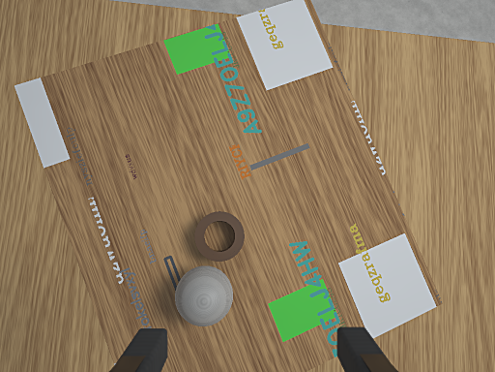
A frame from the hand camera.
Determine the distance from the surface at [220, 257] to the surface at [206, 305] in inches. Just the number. 2.2
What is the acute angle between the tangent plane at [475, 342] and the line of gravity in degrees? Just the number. 90
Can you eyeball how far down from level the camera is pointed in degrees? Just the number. 80
